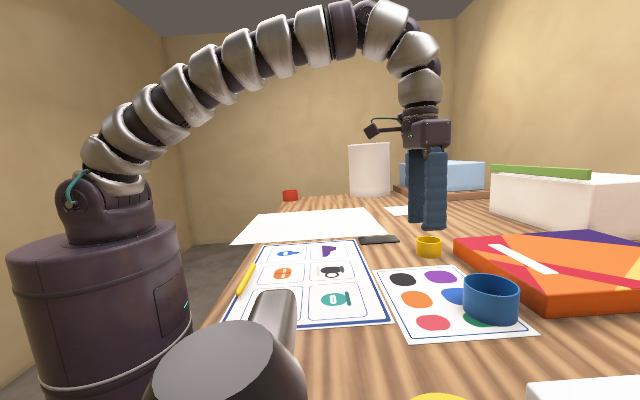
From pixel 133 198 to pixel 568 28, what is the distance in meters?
2.64

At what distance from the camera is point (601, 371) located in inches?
15.18

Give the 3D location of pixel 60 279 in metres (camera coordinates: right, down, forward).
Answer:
(-0.458, 0.140, 0.455)

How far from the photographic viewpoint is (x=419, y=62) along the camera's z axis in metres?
0.43

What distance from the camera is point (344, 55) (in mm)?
468

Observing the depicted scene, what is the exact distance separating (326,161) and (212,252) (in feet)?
5.88

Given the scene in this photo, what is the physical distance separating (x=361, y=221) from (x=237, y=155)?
242.8cm

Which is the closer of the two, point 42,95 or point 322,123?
point 42,95

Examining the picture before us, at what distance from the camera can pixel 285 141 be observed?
3.24 m

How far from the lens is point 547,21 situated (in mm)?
1874

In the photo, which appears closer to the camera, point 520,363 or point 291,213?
point 520,363

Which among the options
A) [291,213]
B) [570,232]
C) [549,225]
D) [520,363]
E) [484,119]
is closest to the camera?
[520,363]

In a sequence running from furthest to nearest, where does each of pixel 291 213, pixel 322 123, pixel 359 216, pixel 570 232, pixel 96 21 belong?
pixel 322 123, pixel 96 21, pixel 291 213, pixel 359 216, pixel 570 232

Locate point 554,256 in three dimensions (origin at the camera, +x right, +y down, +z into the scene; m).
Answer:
(0.591, 0.142, 0.649)

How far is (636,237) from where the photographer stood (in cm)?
83.9

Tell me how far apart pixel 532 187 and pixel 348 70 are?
2.62 metres

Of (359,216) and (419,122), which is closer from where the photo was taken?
(419,122)

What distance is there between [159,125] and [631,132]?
2242 millimetres

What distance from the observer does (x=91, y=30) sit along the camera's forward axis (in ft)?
6.68

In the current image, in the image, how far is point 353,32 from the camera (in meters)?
0.43

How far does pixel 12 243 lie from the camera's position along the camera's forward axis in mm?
1421

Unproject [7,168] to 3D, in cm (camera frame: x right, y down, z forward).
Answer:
(-172.4, -17.4, 142.1)

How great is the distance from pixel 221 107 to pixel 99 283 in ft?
10.08
